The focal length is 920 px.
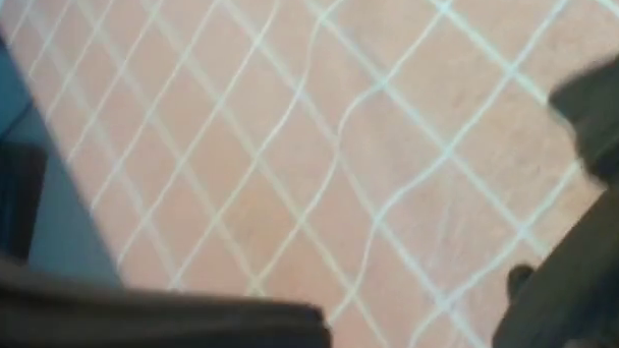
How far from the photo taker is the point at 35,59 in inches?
26.32

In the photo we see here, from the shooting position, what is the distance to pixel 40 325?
0.579ft

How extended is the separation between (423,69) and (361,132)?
4.1cm

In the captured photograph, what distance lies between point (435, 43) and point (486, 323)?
11.9 centimetres

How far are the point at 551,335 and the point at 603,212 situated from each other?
0.041 metres

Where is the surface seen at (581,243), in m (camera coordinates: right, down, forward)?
(0.080, 0.021, 0.266)

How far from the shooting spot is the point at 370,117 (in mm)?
396

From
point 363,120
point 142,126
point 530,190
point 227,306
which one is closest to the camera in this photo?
point 227,306

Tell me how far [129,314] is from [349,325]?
20.5 centimetres

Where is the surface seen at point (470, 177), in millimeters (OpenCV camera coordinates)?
(61, 1, 346)

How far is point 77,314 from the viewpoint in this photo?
0.184m

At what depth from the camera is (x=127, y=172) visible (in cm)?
54.0

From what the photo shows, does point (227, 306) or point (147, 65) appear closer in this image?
point (227, 306)

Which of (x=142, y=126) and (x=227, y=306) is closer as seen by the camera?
(x=227, y=306)

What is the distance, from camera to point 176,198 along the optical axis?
0.497 meters

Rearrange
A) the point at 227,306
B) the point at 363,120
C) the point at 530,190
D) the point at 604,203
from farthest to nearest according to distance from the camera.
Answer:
the point at 363,120, the point at 530,190, the point at 604,203, the point at 227,306

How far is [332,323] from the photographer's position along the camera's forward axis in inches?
15.27

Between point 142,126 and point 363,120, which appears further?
point 142,126

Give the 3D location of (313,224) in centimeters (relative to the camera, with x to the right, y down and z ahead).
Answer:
(0.2, 2.2, 41.0)

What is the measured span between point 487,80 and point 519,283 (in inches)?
3.56

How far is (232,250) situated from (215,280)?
0.058ft

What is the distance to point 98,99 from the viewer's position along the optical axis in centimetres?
58.8

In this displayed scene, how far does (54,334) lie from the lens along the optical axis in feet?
0.573
